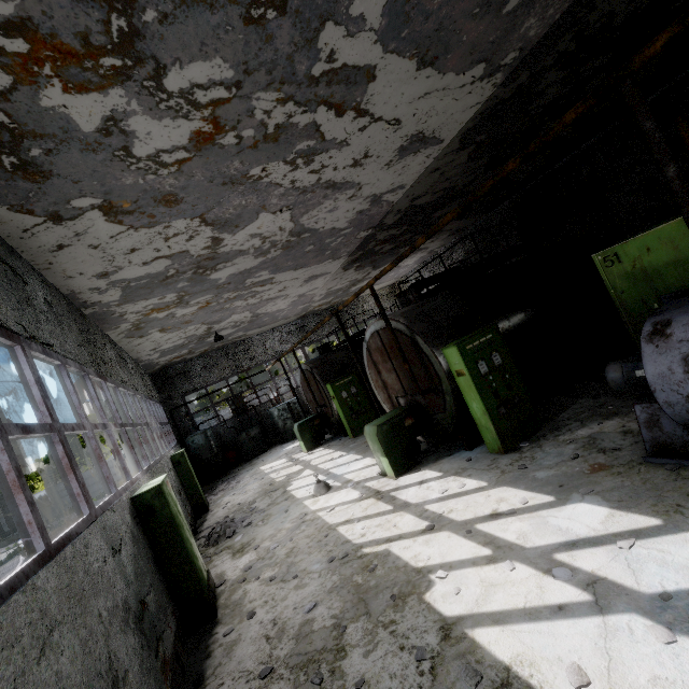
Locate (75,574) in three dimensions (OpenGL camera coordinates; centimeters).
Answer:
(-251, -214, -321)

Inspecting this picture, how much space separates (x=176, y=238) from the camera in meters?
7.27

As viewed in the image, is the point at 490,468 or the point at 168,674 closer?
the point at 168,674

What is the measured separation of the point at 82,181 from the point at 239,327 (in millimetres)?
13718

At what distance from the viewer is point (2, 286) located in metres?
4.39

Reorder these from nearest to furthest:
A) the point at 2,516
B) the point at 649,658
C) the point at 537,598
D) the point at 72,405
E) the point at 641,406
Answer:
1. the point at 649,658
2. the point at 537,598
3. the point at 641,406
4. the point at 72,405
5. the point at 2,516

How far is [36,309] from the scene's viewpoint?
17.3 ft

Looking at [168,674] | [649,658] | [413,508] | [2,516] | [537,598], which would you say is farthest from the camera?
[2,516]

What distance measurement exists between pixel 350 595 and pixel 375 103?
7.83 m

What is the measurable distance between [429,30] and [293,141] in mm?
2527

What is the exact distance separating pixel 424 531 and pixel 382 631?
1.83 meters

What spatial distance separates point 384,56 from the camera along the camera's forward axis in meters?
5.03

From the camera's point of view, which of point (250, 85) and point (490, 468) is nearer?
point (250, 85)

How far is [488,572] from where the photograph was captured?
14.0 ft

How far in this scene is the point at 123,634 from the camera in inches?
142

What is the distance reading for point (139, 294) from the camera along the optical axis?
358 inches

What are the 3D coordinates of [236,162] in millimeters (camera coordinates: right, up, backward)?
(-1825, 3079, -5812)

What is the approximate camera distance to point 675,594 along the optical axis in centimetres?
308

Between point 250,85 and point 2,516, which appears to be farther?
point 2,516

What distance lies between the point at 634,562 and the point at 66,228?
8.78 meters

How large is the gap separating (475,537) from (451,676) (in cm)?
198

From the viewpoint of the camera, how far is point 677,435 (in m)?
4.68

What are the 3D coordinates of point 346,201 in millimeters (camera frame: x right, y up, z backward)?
(43, 3798, -9172)
